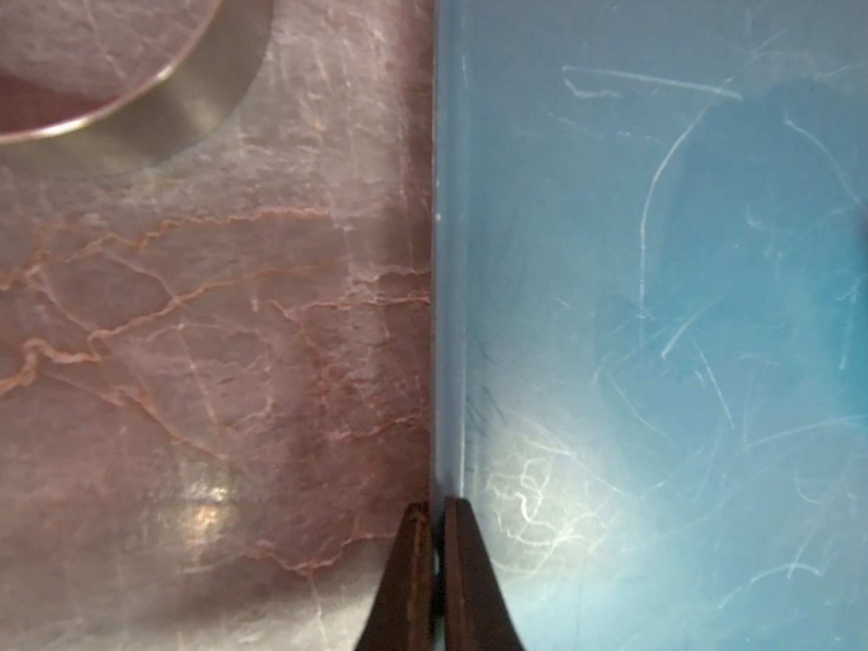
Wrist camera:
> The blue tray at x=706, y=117 sits on which side of the fingers, left or right? Format: JSON
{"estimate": "right"}
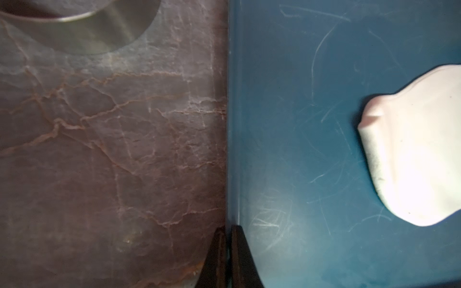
> The blue tray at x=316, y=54 sits on which side of the fingers, left or right? Format: JSON
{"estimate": "right"}
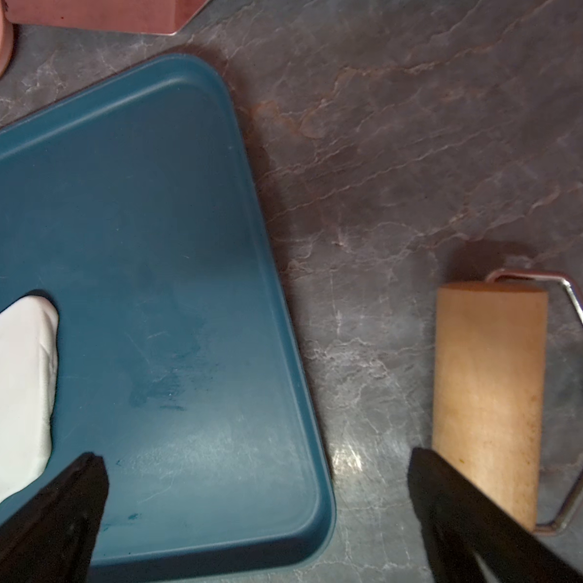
> The blue tray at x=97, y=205 sits on which side of the fingers, left or right? Format: JSON
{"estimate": "left"}
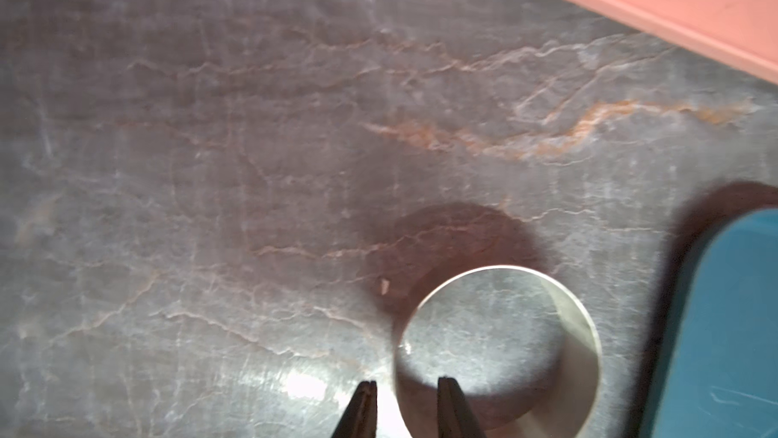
> The blue tray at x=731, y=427 sits on which side of the fingers, left or right? Format: JSON
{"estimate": "right"}
